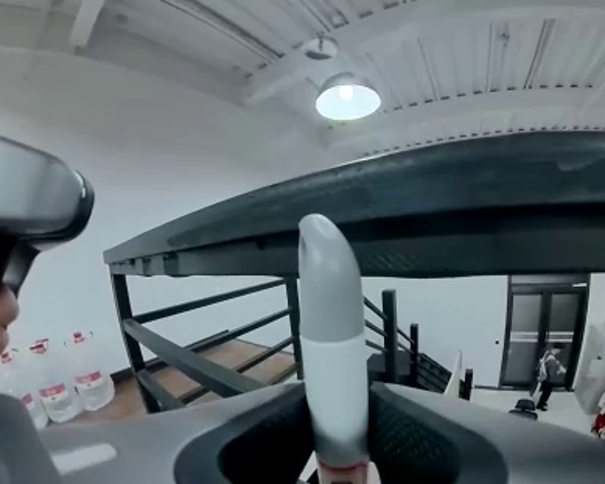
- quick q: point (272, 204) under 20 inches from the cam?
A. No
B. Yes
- B
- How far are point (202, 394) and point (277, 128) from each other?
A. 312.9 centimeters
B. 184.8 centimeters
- A
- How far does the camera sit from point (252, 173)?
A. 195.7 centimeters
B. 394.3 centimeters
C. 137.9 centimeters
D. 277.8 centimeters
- D
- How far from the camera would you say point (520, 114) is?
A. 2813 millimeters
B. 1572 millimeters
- A
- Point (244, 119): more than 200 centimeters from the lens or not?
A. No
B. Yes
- B
